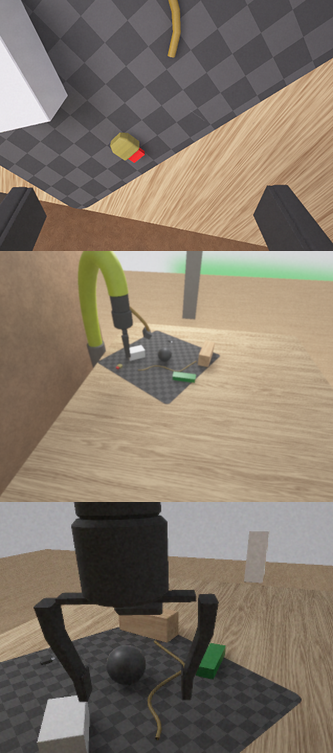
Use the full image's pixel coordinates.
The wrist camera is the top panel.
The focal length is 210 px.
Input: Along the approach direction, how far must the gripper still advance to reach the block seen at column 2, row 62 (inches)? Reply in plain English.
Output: The forward distance from the fingertips along the gripper's axis to the block seen at column 2, row 62 is 2.3 inches.
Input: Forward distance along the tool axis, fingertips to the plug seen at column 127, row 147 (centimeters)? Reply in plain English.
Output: Moving straight along its axis, the tool tip reaches the level of the plug seen at column 127, row 147 after 8.6 centimeters.
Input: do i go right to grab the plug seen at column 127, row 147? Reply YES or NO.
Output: NO
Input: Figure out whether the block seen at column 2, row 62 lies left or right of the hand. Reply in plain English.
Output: Compared with the jaws, the block seen at column 2, row 62 is off to the left.
